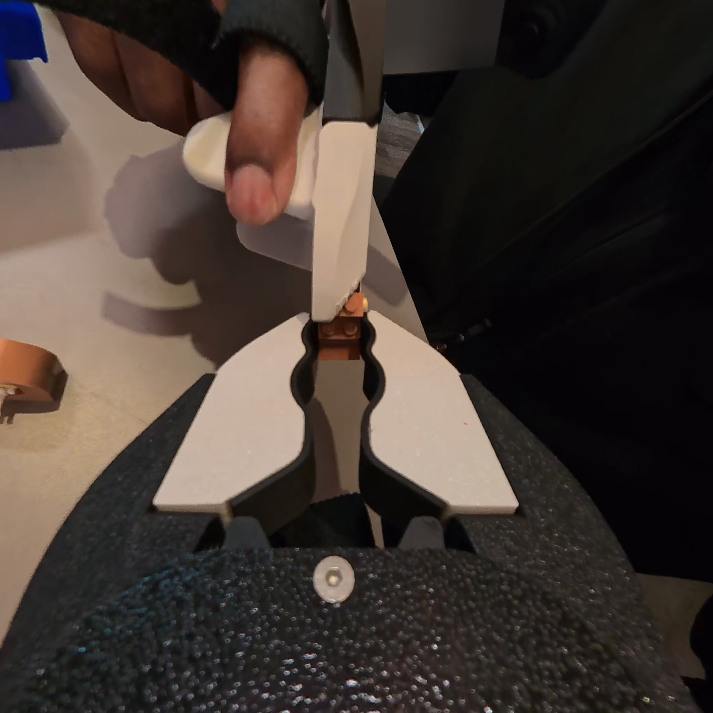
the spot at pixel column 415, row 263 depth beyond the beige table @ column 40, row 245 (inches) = 7
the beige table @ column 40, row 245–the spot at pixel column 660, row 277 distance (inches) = 13
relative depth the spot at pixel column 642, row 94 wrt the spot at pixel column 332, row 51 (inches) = 4
